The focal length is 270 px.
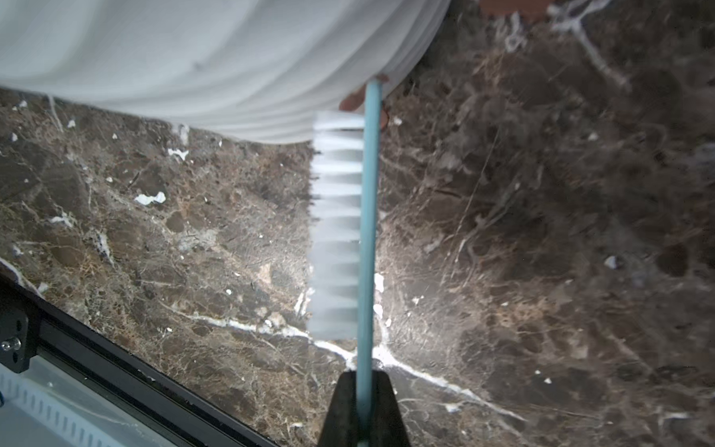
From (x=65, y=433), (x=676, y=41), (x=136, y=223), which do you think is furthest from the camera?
(x=65, y=433)

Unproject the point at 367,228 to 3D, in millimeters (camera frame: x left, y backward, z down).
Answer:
(-3, -73, 1)

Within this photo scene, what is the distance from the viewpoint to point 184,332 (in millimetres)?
226

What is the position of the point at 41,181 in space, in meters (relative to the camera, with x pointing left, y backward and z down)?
(0.277, -0.238, -0.035)

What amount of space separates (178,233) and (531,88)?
263 mm

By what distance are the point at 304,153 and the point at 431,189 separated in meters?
0.09

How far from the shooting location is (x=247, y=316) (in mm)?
212

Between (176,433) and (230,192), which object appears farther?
(176,433)

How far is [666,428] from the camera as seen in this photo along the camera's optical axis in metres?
0.16

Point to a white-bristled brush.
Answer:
(336, 222)

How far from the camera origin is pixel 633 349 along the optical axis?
0.16 metres

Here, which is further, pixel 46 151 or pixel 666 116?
pixel 46 151

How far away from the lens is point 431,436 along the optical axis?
0.19 m

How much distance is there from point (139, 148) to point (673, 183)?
354 millimetres

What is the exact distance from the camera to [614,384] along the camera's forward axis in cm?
16.3

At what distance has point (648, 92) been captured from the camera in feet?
0.47

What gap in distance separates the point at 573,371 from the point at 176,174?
12.04 inches

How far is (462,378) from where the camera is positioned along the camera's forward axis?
7.18 inches
